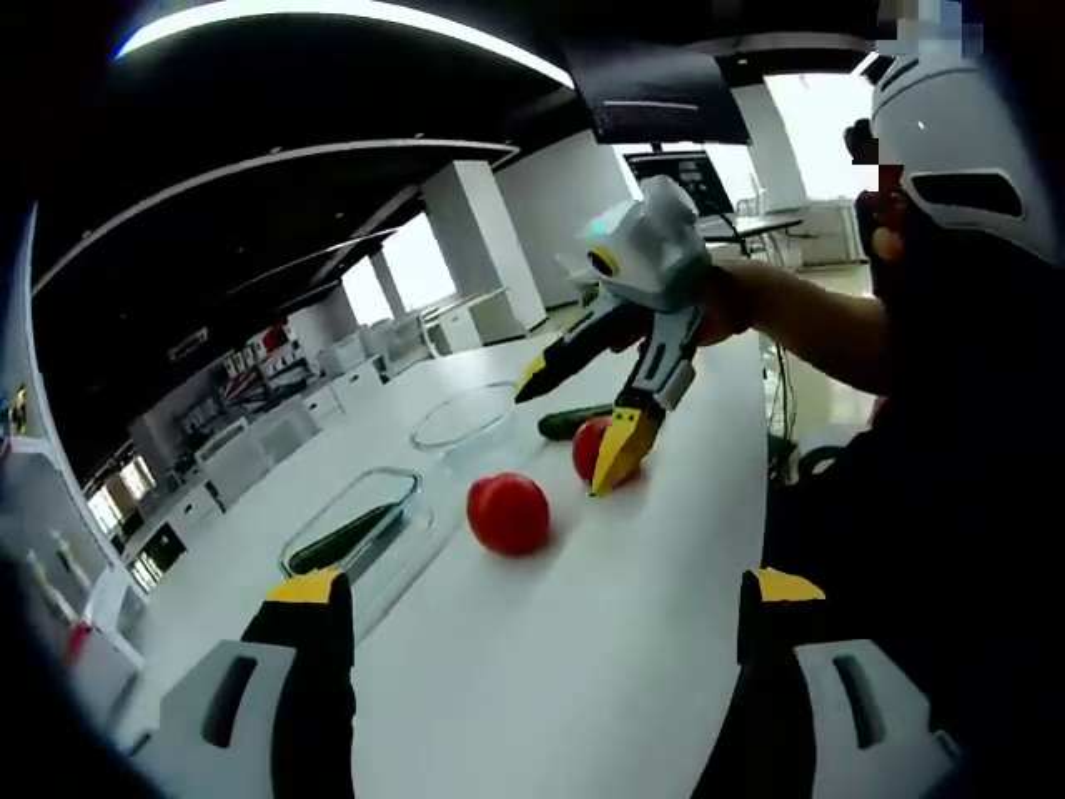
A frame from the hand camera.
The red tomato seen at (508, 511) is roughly 2.6 inches across.
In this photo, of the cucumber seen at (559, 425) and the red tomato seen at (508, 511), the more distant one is the cucumber.
